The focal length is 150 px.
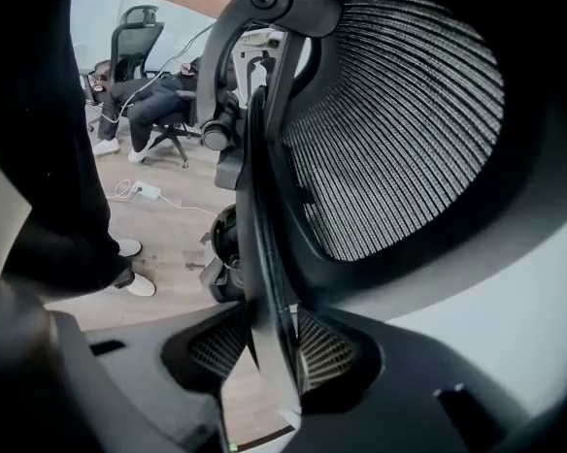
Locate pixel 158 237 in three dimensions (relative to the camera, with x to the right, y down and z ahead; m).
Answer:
(-0.862, 0.067, 0.830)

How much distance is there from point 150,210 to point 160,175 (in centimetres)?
34.0

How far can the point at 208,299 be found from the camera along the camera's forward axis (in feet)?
2.832

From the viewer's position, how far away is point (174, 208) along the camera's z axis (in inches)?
38.27

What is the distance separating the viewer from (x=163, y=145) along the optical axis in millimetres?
1071

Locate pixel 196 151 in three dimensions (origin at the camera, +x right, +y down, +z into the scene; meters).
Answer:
(-0.889, -0.776, 1.293)

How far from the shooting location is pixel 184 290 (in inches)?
31.49

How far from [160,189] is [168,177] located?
0.148 m

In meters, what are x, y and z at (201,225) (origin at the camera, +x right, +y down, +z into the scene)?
(-0.643, -0.011, 1.062)

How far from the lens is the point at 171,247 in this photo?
2.823ft

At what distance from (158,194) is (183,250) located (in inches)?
19.14

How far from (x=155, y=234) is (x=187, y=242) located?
0.773 feet

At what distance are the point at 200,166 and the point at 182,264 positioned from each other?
3.080ft

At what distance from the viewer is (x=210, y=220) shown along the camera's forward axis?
112.4 cm

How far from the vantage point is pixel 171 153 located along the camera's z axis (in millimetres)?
1104

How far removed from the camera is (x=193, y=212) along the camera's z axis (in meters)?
1.062

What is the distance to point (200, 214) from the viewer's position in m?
1.092

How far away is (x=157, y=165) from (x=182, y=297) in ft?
3.602
